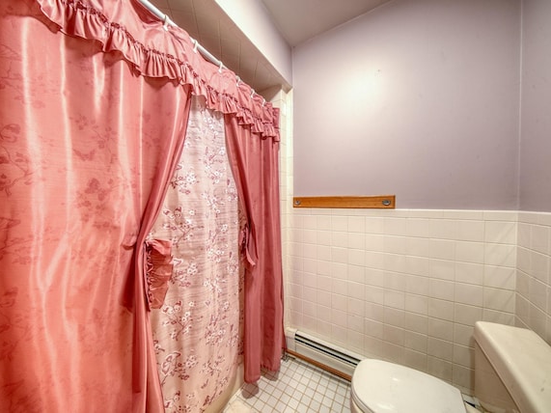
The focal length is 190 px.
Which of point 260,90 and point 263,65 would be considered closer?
point 263,65

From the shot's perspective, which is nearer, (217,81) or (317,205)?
(217,81)

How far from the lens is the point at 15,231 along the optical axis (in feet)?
1.49

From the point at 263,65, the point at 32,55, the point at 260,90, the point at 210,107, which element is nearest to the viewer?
the point at 32,55

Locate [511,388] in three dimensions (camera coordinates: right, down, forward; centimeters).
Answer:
(68, 53, 57)

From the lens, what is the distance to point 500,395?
656 mm

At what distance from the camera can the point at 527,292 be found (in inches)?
32.4

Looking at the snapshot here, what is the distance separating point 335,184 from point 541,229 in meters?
0.86

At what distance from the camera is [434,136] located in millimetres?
1018

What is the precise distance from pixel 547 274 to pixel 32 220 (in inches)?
64.5

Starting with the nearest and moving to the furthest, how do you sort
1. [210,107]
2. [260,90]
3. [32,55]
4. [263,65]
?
[32,55] < [210,107] < [263,65] < [260,90]

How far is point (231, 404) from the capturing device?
3.69 feet

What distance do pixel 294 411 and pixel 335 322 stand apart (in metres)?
0.52

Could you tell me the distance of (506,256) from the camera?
907mm

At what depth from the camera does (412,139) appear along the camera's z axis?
1.07 m

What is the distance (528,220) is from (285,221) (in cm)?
119

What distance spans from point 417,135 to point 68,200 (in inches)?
58.4

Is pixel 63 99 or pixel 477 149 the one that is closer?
pixel 63 99

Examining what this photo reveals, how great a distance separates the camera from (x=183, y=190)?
81 cm

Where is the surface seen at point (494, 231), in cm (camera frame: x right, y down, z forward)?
(103, 11, 92)

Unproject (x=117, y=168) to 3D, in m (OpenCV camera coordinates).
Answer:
(-0.51, -0.12, 0.62)

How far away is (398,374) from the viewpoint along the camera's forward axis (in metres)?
0.89

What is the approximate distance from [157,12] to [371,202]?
1.30 meters
